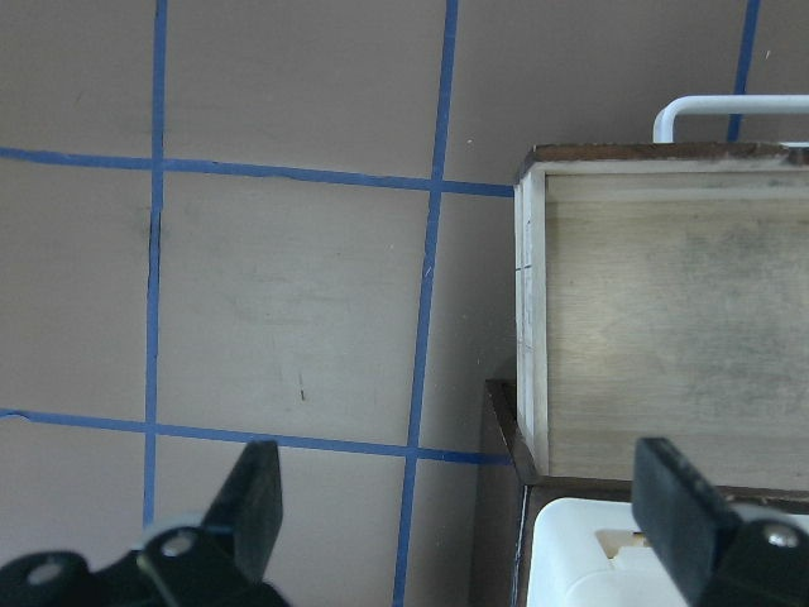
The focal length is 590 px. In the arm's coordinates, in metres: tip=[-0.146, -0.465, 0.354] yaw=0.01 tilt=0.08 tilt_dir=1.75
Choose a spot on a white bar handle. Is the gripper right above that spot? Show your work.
White bar handle: pixel (698, 104)
Going straight down, the gripper lands at: (443, 295)
Gap right in the image ~ 0.151 m
Gap up in the image ~ 0.127 m
Image right, in the arm's axes = (cos(yaw), sin(yaw)) = (cos(0.01), sin(0.01)) = (1.000, 0.010)
Image up, in the arm's axes = (-sin(yaw), cos(yaw)) = (-0.010, 1.000)
Move = gap right * image right + gap up * image up = 0.151 * (1.000, 0.010) + 0.127 * (-0.010, 1.000) = (0.150, 0.129) m
New position = tip + move = (-0.146, -0.465) + (0.150, 0.129) = (0.004, -0.336) m
Length of the move = sqrt(0.150**2 + 0.129**2) = 0.198 m
Lined up (within 0.02 m)? 0.198 >= 0.02, so no
